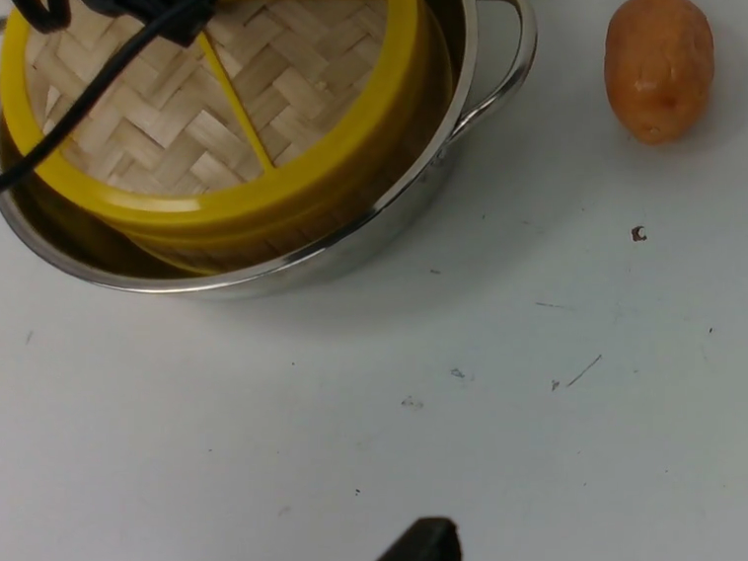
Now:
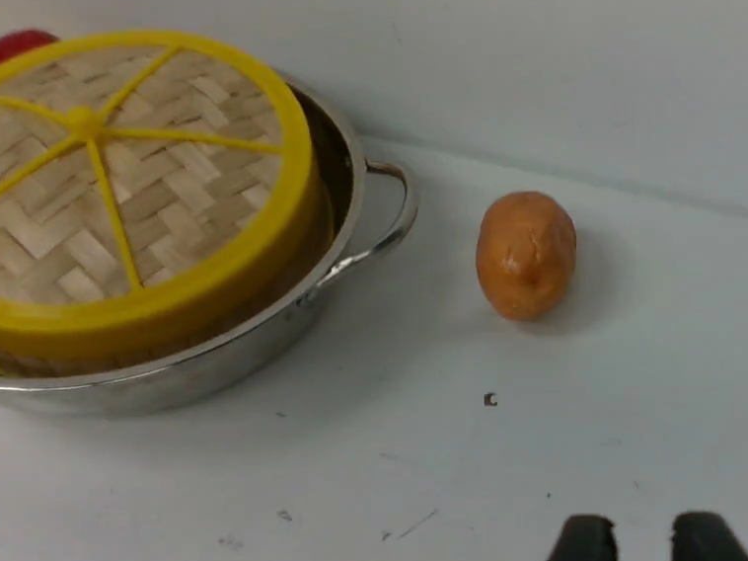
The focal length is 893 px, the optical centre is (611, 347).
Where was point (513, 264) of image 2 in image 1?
[646, 85]
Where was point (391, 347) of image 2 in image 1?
[529, 187]
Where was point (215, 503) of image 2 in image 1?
[389, 369]
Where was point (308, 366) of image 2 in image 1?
[450, 218]
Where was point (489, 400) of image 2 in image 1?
[638, 234]
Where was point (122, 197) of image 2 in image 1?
[233, 70]
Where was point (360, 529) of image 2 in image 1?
[529, 385]
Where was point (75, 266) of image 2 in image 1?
[203, 151]
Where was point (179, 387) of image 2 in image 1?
[332, 262]
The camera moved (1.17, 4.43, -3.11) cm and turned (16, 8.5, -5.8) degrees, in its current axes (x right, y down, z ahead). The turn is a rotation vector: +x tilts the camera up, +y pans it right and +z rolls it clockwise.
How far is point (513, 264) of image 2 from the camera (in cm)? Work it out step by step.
In image 1: (646, 85)
Lens distortion: small
With the camera's turn undone = (646, 85) rotated by (-16, -8.5, 5.8) degrees = (527, 339)
Disparity in y = 339 - 264 = 75 px
Pixels from centre = 339 - 347 = -8 px
Depth = (focal length * move down - pixels from centre * move ahead) / disparity = (893 * 4.43 - (-8) * (-3.11)) / 75 = (3955.99 - 24.88) / 75 = 3931.11 / 75 = 52.4 cm
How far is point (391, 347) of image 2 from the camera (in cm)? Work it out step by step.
In image 1: (529, 187)
Lens distortion: small
With the camera's turn undone = (529, 187) rotated by (-16, -8.5, 5.8) degrees = (398, 423)
Disparity in y = 423 - 347 = 76 px
Pixels from centre = 423 - 347 = 76 px
Depth = (focal length * move down - pixels from centre * move ahead) / disparity = (893 * 4.43 - 76 * (-3.11)) / 76 = (3955.99 - (-236.36)) / 76 = 4192.35 / 76 = 55.2 cm
